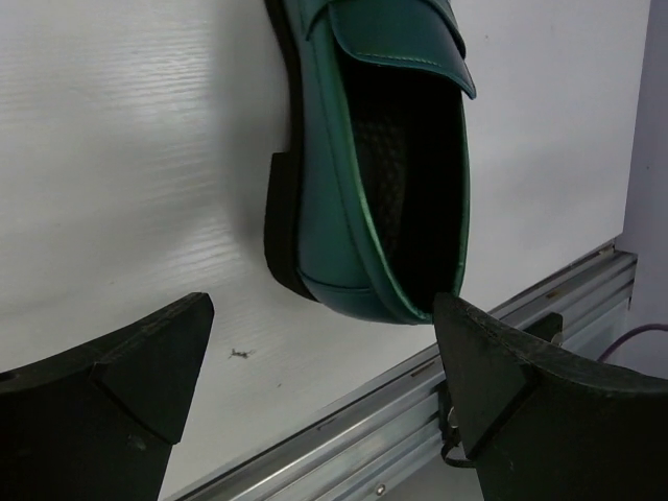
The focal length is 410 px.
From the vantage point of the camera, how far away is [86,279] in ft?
0.62

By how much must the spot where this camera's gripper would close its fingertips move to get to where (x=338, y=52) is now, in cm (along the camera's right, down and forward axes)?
(0.7, -9.7, 1.1)

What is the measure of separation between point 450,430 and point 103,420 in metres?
0.37

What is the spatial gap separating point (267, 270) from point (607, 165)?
0.44 metres

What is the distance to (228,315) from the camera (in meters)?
0.24

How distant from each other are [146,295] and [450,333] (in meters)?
0.15

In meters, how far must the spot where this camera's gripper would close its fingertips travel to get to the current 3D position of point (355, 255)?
0.03

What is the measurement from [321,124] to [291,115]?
0.07 metres

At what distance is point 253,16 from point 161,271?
0.14m

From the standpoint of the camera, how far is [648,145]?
20.51 inches

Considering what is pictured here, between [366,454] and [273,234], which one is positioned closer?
[273,234]

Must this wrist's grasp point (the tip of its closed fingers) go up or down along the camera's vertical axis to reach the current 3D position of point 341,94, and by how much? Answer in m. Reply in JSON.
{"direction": "up", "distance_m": 0.079}

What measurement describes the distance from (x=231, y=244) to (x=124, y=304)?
0.201ft

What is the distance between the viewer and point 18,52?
158 mm

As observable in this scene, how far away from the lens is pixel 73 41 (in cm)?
16.7

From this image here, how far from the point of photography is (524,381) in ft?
0.25

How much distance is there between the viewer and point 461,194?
0.21 m

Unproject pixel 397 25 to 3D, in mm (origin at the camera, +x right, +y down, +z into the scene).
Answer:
(24, -93, 162)

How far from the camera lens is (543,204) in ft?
1.33

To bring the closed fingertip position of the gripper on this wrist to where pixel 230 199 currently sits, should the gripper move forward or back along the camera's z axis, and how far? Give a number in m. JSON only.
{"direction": "forward", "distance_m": 0.072}

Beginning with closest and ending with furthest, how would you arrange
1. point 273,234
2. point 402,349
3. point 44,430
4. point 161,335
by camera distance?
point 44,430 → point 161,335 → point 273,234 → point 402,349

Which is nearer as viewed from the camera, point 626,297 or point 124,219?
point 124,219

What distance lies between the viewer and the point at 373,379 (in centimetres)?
32.1

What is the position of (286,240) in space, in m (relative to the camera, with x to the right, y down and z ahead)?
(-0.026, -0.008, 0.215)

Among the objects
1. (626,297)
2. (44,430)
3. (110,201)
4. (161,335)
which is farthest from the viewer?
(626,297)

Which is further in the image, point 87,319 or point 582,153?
point 582,153

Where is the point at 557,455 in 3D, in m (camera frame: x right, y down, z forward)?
(0.037, 0.033, 0.067)
